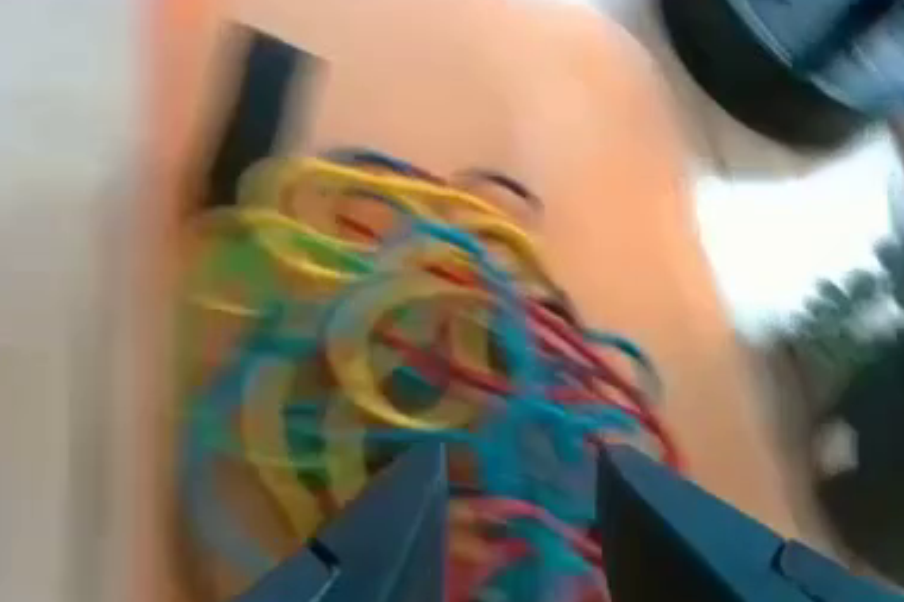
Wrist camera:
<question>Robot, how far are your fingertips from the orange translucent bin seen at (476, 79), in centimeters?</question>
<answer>About 20.3 centimeters straight-line.</answer>
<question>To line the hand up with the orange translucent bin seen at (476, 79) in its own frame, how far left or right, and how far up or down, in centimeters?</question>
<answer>Shift 0.7 centimeters to the left and 5.0 centimeters up.</answer>
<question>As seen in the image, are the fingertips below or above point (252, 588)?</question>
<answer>The fingertips appear above point (252, 588) in the image.</answer>
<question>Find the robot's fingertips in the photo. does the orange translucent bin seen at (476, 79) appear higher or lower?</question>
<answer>In the photo, the orange translucent bin seen at (476, 79) appears higher than the robot's fingertips.</answer>
